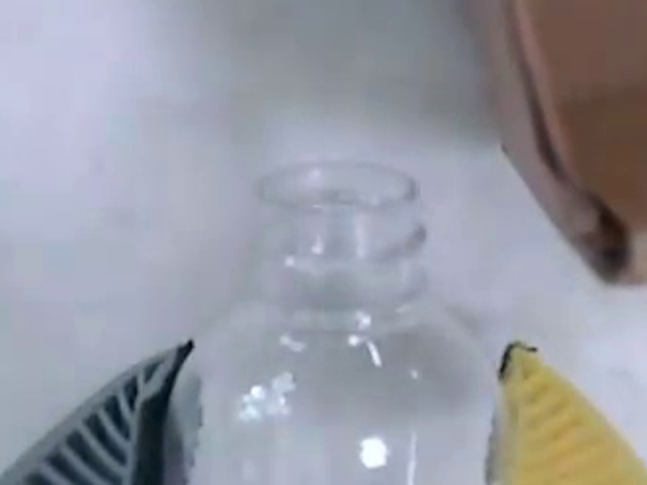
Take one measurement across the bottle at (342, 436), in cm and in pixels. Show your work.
Real size: about 4.8 cm
Edges: (169, 436), (495, 436)
Size in the image = 495 - 169 = 326 px
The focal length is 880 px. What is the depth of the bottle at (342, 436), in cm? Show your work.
Distance from the camera = focal length * real size / size in the image = 880 * 4.8 / 326 = 13.0 cm
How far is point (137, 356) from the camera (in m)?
0.13
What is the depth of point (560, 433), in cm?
12.3
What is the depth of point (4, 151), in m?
0.13
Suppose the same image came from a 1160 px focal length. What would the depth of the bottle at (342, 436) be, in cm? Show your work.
Distance from the camera = focal length * real size / size in the image = 1160 * 4.8 / 326 = 17.1 cm
